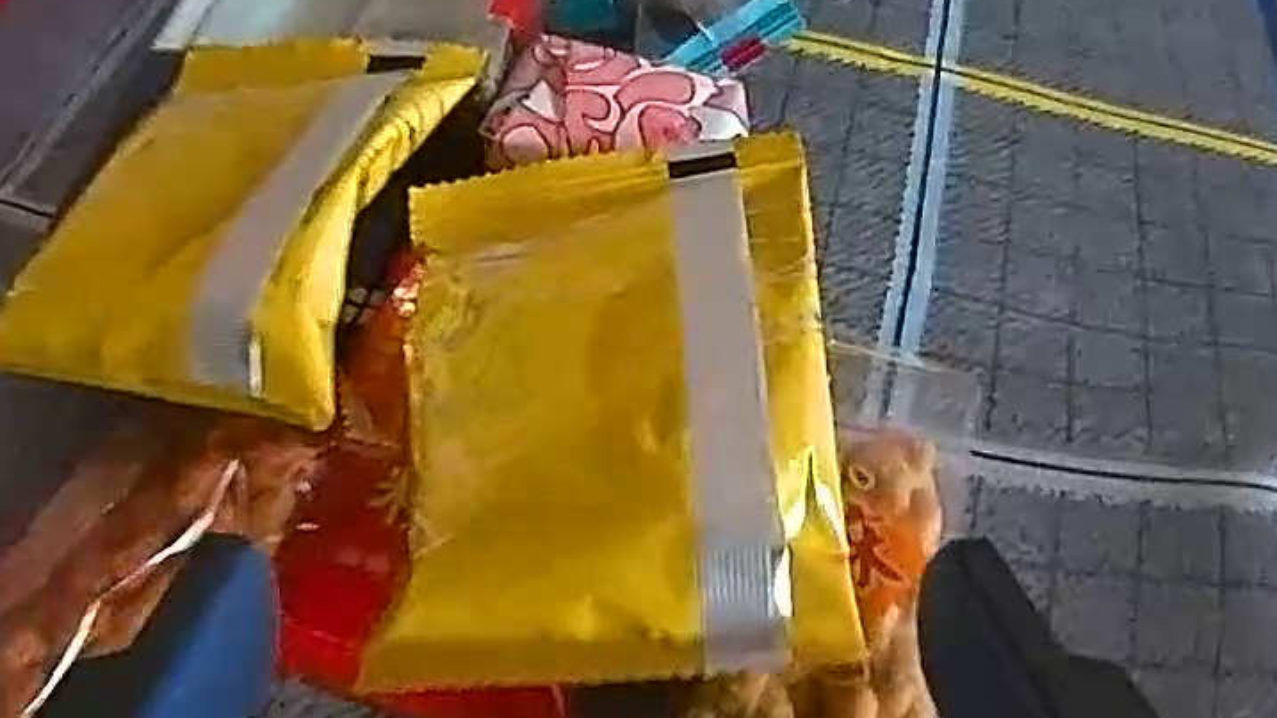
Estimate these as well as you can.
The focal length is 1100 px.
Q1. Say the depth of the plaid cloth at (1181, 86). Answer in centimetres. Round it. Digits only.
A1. 26

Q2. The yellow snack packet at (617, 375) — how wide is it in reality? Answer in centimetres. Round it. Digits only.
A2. 6

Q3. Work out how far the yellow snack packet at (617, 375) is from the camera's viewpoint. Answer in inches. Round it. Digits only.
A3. 7

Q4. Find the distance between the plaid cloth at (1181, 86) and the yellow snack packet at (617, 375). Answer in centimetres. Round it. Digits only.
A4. 19

